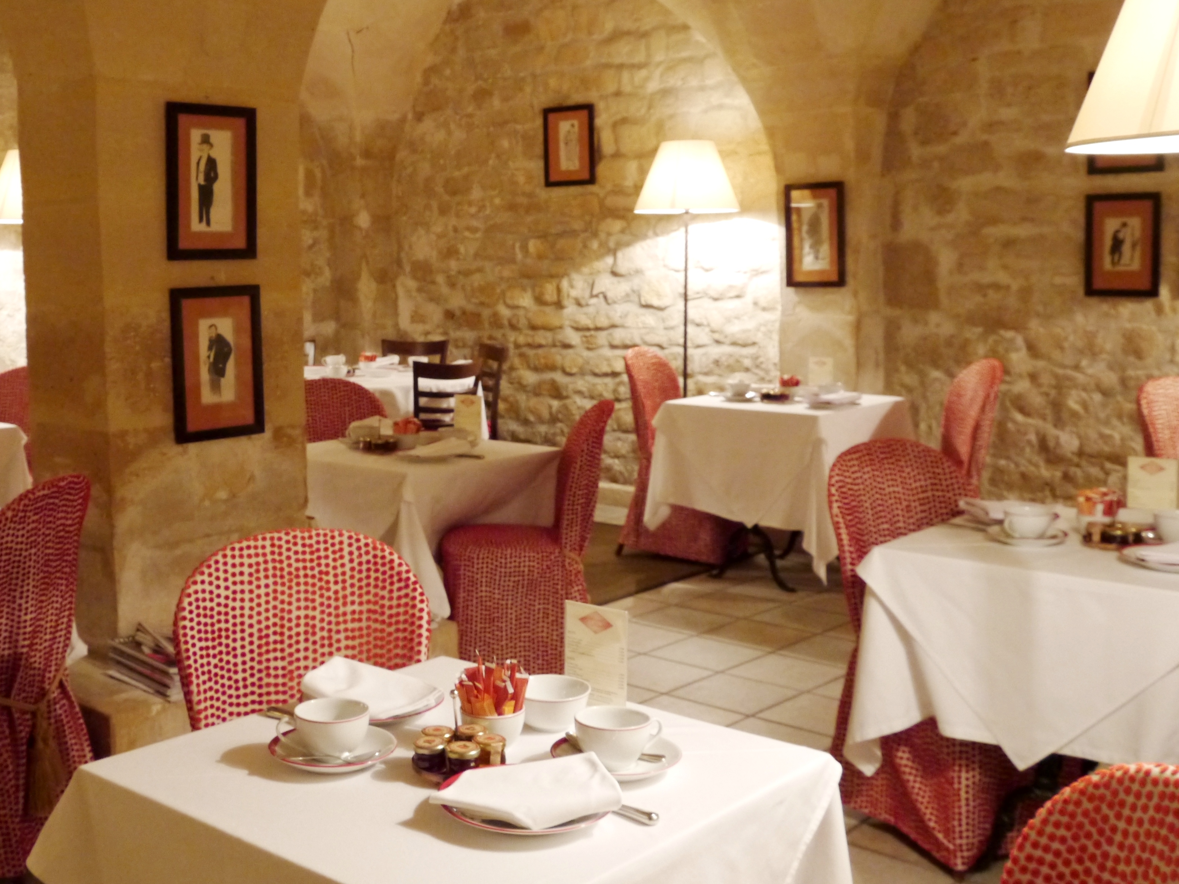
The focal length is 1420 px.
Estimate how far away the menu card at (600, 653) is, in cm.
209.0
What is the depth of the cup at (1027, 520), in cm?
332.2
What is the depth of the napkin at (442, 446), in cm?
498.8
